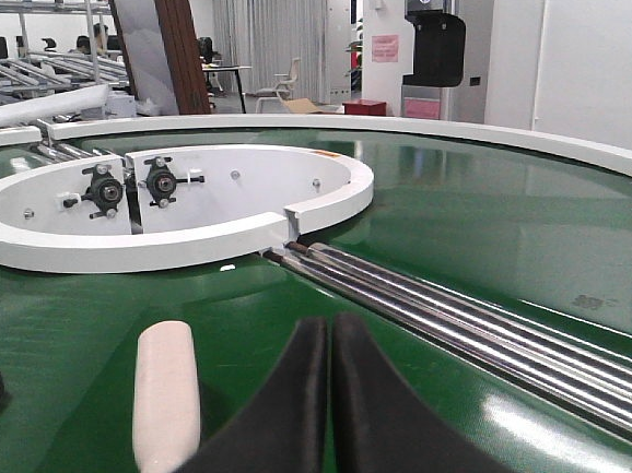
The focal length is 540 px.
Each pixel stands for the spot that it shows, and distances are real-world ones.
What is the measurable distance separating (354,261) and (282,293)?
0.119 metres

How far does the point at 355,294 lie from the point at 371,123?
3.714 ft

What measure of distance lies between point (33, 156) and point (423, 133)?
3.308 ft

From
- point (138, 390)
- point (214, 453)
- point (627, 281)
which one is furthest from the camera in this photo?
point (627, 281)

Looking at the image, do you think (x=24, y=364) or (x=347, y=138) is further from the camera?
(x=347, y=138)

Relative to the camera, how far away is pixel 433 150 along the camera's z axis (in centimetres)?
130.6

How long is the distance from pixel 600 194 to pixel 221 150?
0.739 meters

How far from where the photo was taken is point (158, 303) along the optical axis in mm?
561

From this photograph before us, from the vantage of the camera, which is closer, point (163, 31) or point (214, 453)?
point (214, 453)

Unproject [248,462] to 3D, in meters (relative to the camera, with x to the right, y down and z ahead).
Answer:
(-0.008, 0.027, 0.066)

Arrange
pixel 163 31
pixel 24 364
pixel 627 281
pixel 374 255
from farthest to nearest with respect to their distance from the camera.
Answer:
1. pixel 163 31
2. pixel 374 255
3. pixel 627 281
4. pixel 24 364

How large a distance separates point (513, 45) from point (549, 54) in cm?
24.7

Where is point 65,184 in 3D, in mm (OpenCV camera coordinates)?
(-454, -96, 989)

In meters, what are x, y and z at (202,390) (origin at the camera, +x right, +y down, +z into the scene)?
(-0.087, 0.119, 0.424)

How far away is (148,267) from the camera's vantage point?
0.621m

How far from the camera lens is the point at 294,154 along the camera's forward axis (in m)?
1.120

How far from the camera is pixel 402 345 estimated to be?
47.4 cm

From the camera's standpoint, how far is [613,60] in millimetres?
3196

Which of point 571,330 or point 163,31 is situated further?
point 163,31

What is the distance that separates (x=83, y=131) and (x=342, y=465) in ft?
5.313

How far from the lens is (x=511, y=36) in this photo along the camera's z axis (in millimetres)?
3560

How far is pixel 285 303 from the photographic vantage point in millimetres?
556

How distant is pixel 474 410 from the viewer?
39.0 centimetres
